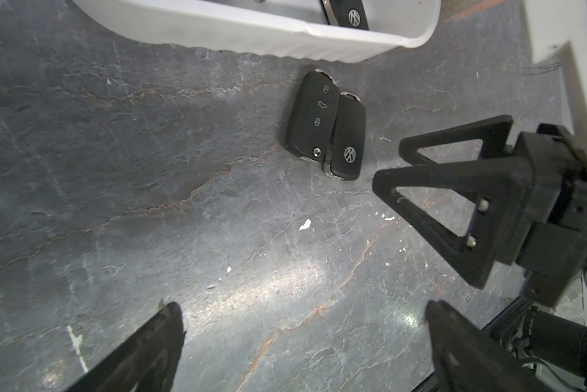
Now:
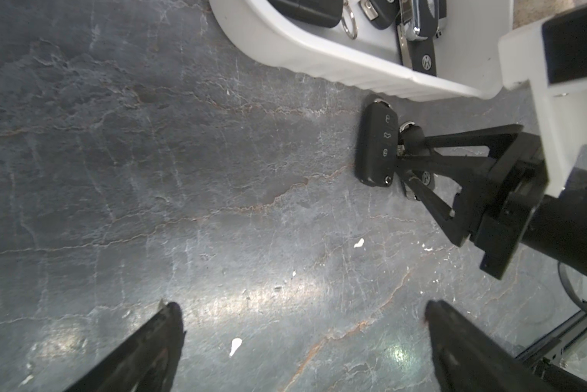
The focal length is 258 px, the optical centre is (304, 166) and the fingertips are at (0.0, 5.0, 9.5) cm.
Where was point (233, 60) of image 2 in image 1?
[109, 43]
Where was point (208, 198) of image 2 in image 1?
[104, 204]
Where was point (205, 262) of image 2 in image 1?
[112, 274]
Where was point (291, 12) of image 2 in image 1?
out of view
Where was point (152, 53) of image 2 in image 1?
out of view
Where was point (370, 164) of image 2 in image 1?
[305, 139]
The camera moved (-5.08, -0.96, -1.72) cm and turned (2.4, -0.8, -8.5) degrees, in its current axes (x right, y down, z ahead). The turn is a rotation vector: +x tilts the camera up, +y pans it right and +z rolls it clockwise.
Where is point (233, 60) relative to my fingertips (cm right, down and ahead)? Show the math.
Same point in image 1: (109, 43)
Lens distortion: small
Corrected for the turn = (109, 43) rotated by (-2.4, 0.8, 8.5) degrees = (137, 31)
Parallax in x = 137 - 233 = -96 px
Pixels from centre = 137 - 304 = -167 px
Depth = (focal length · move right - pixels from centre · move ahead) / parallax = (258 · (-5.08) - (-167) · (-1.72)) / (-96) = (-1310.64 - 287.24) / (-96) = -1597.88 / (-96) = 16.6 cm
Right of the camera ≈ -4.6 cm
Down from the camera ≈ -6.4 cm
Offset = (right, down, depth) - fingertips = (-4.6, -6.4, 16.6) - (0.0, 5.0, 9.5) = (-4.6, -11.4, 7.1) cm
Between the fingers? no
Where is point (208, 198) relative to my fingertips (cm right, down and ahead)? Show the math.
Same point in image 1: (104, 204)
Lens distortion: small
Corrected for the turn = (104, 204) rotated by (-2.4, 0.8, 8.5) degrees = (105, 185)
Parallax in x = 105 - 208 = -103 px
Pixels from centre = 105 - 304 = -199 px
Depth = (focal length · move right - pixels from centre · move ahead) / parallax = (258 · (-5.08) - (-199) · (-1.72)) / (-103) = (-1310.64 - 342.28) / (-103) = -1652.92 / (-103) = 16.0 cm
Right of the camera = (x - centre x) · depth / focal length = (208 - 304) · 16.0 / 258 = -6.0 cm
Down from the camera = (y - centre y) · depth / focal length = (198 - 166) · 16.0 / 258 = 2.0 cm
Offset = (right, down, depth) - fingertips = (-6.0, 2.0, 16.0) - (0.0, 5.0, 9.5) = (-6.0, -3.0, 6.5) cm
Between the fingers? no
